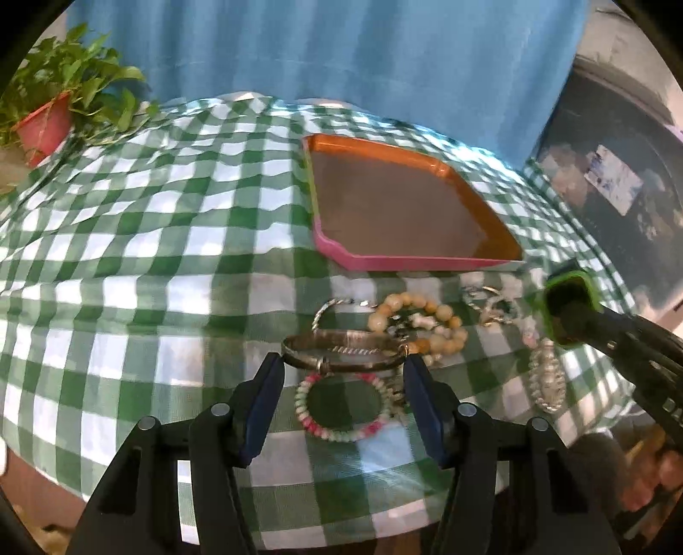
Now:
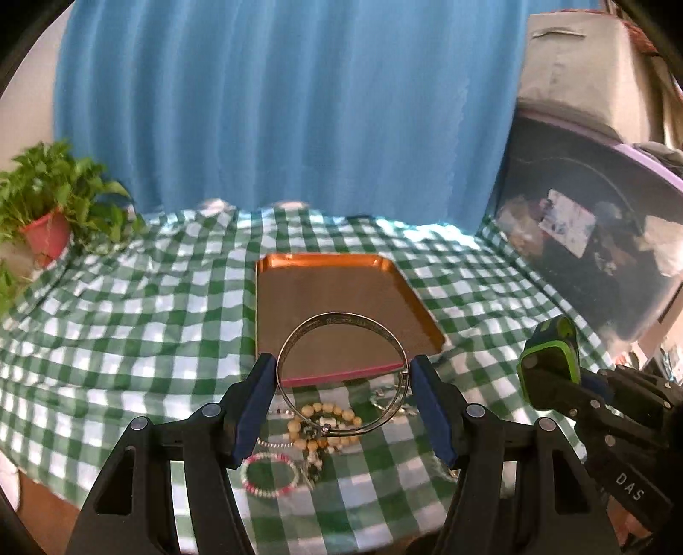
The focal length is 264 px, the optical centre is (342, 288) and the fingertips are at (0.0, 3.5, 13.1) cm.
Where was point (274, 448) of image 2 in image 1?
[349, 356]
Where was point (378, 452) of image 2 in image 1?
[481, 366]
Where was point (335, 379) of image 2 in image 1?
[419, 267]
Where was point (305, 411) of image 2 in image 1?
[390, 303]
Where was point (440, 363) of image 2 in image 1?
[519, 274]
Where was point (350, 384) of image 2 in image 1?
[439, 276]
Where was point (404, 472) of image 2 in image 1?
[507, 396]
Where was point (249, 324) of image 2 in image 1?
[301, 195]
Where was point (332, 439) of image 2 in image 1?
[435, 342]
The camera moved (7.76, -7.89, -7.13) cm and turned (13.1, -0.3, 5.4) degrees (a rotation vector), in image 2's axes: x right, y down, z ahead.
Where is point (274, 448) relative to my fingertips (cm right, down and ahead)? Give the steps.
Same point in image 1: (349, 356)
Lens distortion: too large to triangulate
Depth by eye ~ 21.7 cm
Right of the camera ~ -6.7 cm
Down from the camera ~ 15.6 cm
From the fingertips = (right, down, depth) - fingertips = (-6.7, 15.6, 21.7) - (0.0, 3.5, 13.1) = (-6.7, 12.1, 8.6) cm
Between the fingers? no
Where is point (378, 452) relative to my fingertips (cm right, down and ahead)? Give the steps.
Same point in image 1: (481, 366)
Lens distortion: too large to triangulate
Depth by eye ~ 23.0 cm
Right of the camera ~ 3.7 cm
Down from the camera ~ 16.7 cm
From the fingertips = (right, down, depth) - fingertips = (3.7, 16.7, 23.0) - (0.0, 3.5, 13.1) = (3.7, 13.2, 9.9) cm
Between the fingers? no
